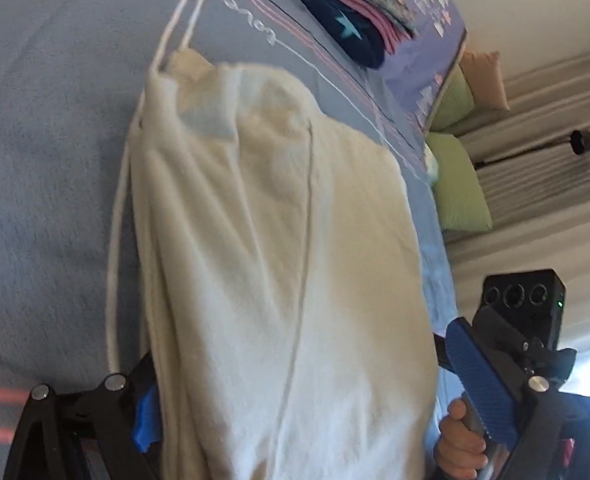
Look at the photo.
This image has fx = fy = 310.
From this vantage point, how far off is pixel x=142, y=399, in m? Around 0.072 meters
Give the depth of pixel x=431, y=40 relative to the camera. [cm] Around 100.3 centimeters
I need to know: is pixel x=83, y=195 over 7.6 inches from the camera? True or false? False
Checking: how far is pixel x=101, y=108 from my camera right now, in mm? Around 104 millimeters
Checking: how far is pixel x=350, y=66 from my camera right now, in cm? Around 40.1 centimeters
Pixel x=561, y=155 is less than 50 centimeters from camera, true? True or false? False
